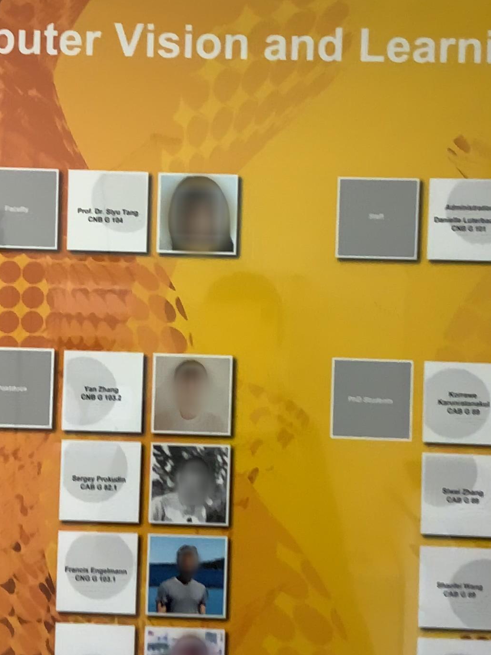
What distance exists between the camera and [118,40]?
716mm

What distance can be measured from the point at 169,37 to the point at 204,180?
0.46 ft

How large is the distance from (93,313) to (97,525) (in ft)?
0.66

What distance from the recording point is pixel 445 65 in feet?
2.32

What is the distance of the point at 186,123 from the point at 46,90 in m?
0.14

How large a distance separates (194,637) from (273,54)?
55 centimetres

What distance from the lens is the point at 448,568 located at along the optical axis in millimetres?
717

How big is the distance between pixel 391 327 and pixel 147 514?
288 millimetres

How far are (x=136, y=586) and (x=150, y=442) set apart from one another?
0.14 metres

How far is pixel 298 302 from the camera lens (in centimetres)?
72

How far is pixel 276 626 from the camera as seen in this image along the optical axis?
0.72m

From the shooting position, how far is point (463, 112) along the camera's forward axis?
27.8 inches

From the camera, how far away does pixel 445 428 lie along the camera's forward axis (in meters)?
0.71

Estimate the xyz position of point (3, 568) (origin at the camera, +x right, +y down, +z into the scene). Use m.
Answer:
(-0.23, 0.23, 0.73)

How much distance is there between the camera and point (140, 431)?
2.38 ft

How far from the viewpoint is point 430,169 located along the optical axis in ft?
2.33

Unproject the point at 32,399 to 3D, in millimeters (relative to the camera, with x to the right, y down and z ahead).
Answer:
(-201, 68, 728)

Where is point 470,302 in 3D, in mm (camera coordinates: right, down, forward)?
(208, -23, 708)
